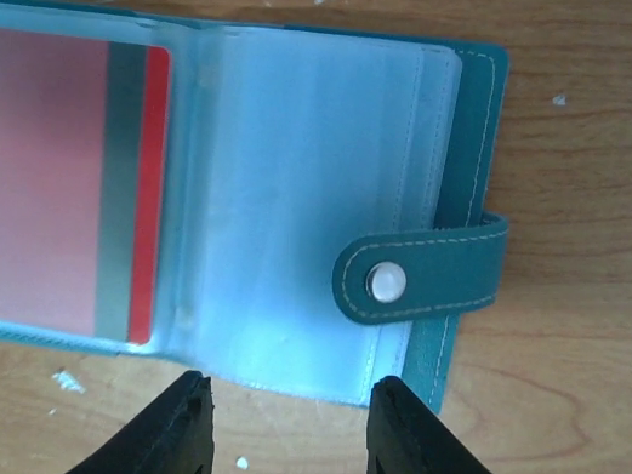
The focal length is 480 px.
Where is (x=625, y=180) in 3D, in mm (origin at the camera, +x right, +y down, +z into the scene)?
(79, -15, 125)

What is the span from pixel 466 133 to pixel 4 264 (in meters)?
0.135

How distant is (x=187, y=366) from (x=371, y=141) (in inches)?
3.46

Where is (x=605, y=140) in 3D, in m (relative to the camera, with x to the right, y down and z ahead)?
(0.074, -0.025, 0.124)

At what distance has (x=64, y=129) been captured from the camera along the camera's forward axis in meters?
0.125

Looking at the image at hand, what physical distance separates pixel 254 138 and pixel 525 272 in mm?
82

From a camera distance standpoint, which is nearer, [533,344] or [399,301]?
[399,301]

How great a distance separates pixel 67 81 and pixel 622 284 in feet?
0.518

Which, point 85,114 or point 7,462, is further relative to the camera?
point 7,462

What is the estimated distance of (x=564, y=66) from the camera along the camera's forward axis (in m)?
0.122

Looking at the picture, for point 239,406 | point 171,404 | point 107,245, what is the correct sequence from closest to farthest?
point 171,404 → point 107,245 → point 239,406

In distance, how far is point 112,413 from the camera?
0.159 m

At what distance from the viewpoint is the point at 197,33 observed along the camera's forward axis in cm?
12.3

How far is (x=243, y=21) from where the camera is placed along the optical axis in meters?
0.131

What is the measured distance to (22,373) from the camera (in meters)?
0.161

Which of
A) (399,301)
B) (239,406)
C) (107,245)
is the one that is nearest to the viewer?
(399,301)

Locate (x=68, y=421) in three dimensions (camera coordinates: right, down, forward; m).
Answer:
(-0.087, 0.065, 0.162)

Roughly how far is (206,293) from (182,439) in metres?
0.063

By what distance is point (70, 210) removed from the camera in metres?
0.130

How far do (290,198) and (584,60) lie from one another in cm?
8.1

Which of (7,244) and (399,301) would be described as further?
(7,244)

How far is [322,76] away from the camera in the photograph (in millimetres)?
116

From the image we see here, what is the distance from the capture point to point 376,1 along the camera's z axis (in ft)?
0.411
